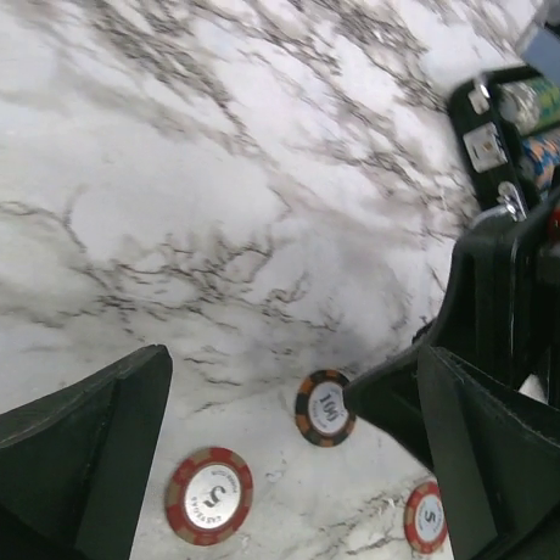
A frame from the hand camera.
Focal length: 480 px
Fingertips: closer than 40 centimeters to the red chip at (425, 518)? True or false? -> true
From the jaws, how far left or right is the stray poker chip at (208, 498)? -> left 3.9 centimeters
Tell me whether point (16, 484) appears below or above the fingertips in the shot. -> below
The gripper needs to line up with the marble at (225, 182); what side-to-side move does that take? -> left 3.6 centimeters
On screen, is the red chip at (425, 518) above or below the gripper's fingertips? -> below
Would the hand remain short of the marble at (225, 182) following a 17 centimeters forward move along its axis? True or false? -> false
